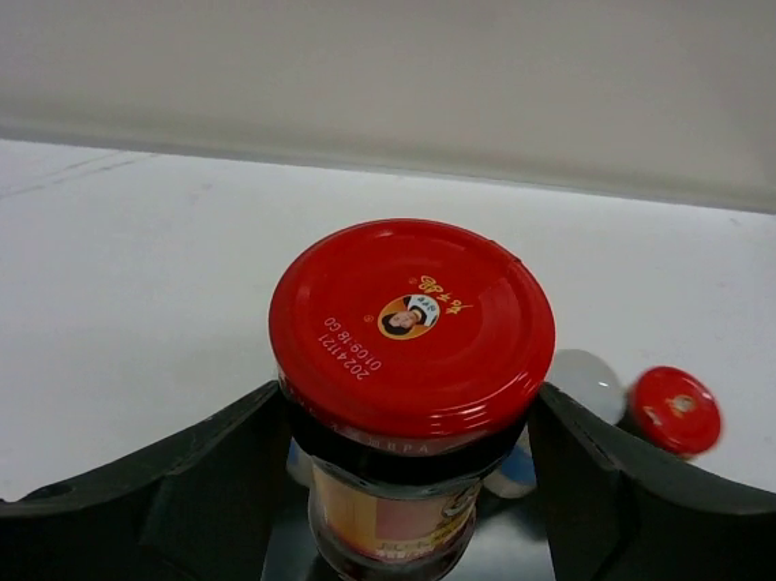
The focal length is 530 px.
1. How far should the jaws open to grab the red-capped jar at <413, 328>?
About 2.2 inches.
